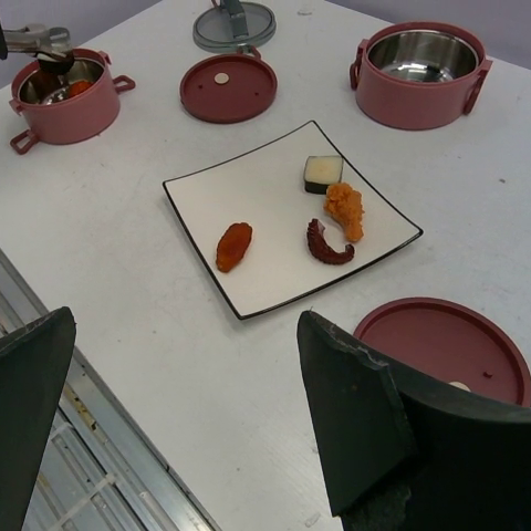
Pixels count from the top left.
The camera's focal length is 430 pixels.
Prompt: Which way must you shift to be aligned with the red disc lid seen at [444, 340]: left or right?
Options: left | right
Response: right

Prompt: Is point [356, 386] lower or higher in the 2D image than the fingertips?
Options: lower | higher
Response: lower

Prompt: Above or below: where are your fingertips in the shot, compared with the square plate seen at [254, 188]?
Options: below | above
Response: below

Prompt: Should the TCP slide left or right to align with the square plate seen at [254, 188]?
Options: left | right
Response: right

